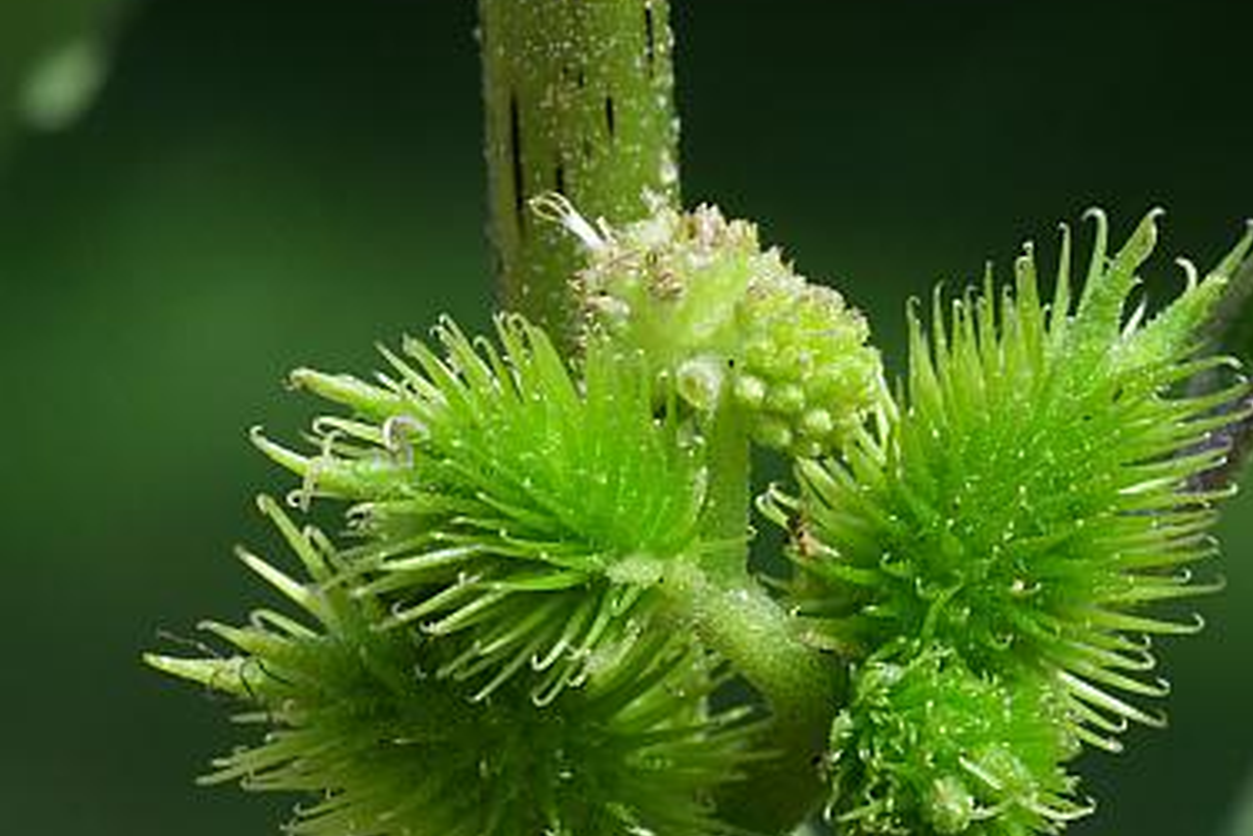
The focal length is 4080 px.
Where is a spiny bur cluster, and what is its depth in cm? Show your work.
Position in the image: (594, 521)
Edge pixels: (154, 661), (1244, 411)
Span in the image = sqrt((1244 - 154)**2 + (661 - 411)**2) = 1118 px
True span ~ 4.2 cm
Depth = focal length * true span / span in the image = 4080 * 4.2 / 1118 = 15.3 cm
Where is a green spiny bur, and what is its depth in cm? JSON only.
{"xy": [1014, 551], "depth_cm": 15.2}
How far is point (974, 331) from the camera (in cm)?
15.5
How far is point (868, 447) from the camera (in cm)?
15.4
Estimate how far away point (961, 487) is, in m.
0.152
